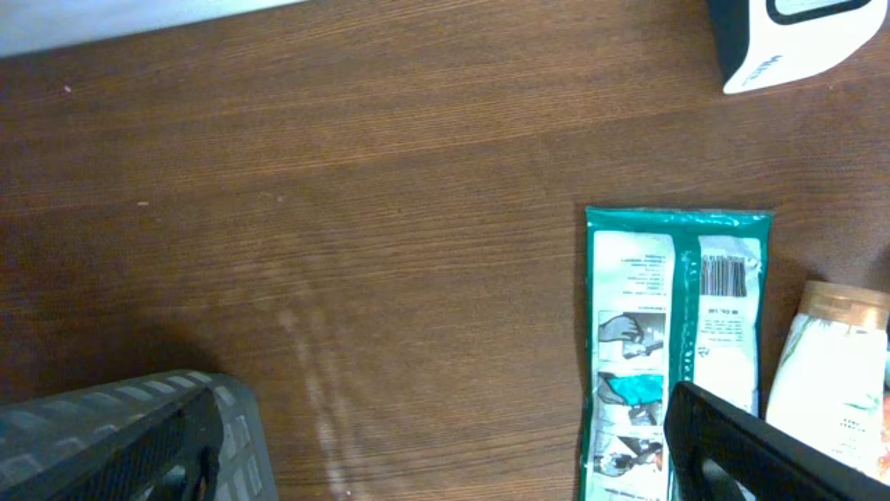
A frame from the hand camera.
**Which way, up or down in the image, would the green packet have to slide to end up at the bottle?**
Down.

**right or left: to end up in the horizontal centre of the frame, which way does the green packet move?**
Left.

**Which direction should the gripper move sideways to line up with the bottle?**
Right.

